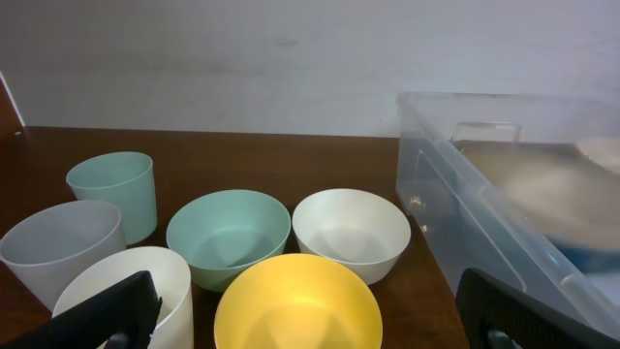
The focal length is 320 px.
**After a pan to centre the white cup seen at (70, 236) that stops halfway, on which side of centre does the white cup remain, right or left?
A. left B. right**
A. left

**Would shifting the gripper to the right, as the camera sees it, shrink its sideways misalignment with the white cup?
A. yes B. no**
B. no

